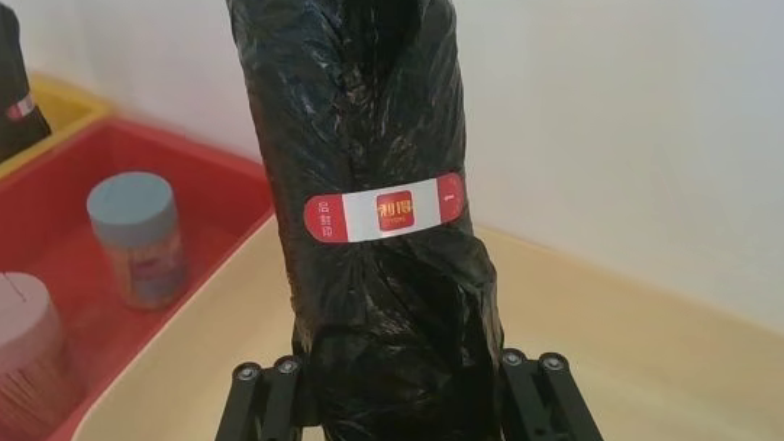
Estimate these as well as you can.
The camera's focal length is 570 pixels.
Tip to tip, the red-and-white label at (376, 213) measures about 33 millimeters.
